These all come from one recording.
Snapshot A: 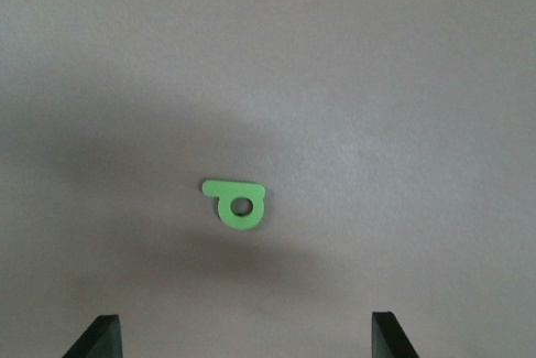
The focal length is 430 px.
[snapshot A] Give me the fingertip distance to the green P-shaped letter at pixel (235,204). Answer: The fingertips are 0.075 m from the green P-shaped letter at pixel (235,204).
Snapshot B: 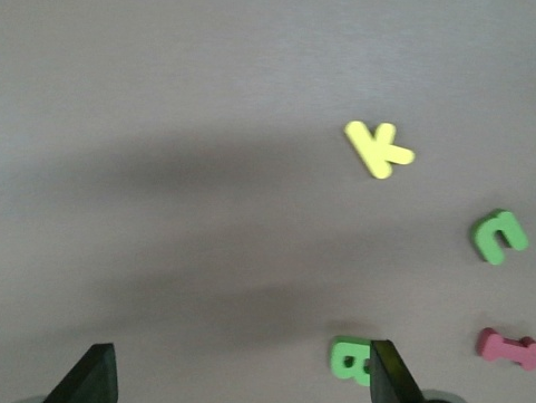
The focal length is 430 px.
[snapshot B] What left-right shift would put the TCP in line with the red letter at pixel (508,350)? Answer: I'd say 0.143 m to the right.
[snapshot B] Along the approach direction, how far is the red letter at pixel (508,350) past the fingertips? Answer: Close to 0.069 m.
